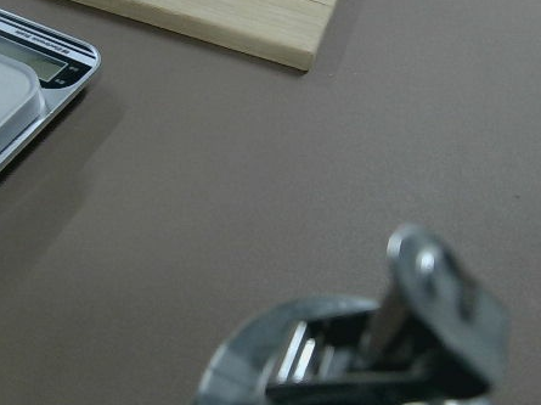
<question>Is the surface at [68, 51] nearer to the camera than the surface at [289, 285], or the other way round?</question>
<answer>The surface at [289, 285].</answer>
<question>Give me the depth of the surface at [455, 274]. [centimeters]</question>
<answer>10cm.</answer>
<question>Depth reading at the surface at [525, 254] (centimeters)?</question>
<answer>33cm.</answer>
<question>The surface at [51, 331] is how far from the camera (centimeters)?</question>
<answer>26cm.</answer>
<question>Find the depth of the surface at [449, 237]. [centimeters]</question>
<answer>33cm.</answer>
